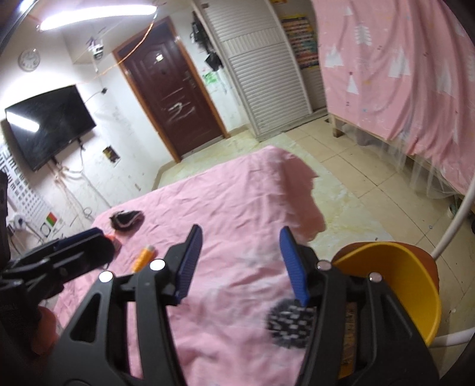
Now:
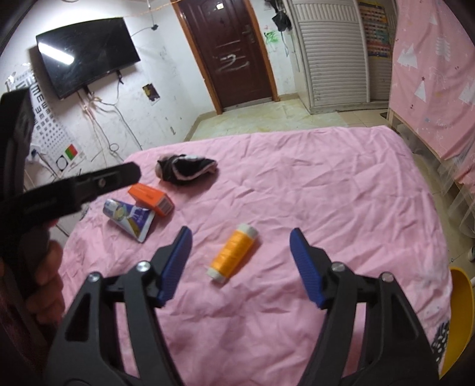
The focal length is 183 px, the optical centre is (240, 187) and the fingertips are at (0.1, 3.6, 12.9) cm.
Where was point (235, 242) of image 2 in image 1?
[141, 255]
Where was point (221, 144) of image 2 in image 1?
[147, 198]
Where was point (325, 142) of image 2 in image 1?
[205, 180]
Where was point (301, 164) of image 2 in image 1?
[185, 201]
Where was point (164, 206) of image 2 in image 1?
[115, 245]
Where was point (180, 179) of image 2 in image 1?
[122, 227]
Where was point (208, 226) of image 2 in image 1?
[136, 251]
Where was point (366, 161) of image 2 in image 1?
[223, 186]
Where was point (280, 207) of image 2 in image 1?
[168, 231]
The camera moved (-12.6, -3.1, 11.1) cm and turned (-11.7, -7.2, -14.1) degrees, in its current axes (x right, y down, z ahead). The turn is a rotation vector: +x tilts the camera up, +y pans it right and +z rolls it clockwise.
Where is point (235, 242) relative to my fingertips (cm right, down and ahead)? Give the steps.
In image 1: (141, 255)
Lens distortion: too large to triangulate
Depth ≈ 15.2 cm
Right of the camera ≈ -0.5 cm
Down from the camera ≈ 4.7 cm
From the fingertips = (right, down, depth) − fingertips = (-0.5, 4.7, 15.2) − (0.1, 3.6, 12.9) = (-0.6, 1.1, 2.3) cm
Would closing now pinch that exact spot? no
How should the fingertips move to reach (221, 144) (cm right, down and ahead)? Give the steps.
In image 1: (147, 198)
Lens distortion: too large to triangulate
Depth ≈ 29.5 cm
Right of the camera = (x − centre x) × depth / focal length = (221 − 240) × 29.5 / 183 = -3.1 cm
Down from the camera = (y − centre y) × depth / focal length = (144 − 187) × 29.5 / 183 = -6.9 cm
From the fingertips = (right, down, depth) − fingertips = (-3.1, -6.9, 29.5) − (0.1, 3.6, 12.9) = (-3.2, -10.5, 16.6) cm
Would closing now pinch that exact spot? no
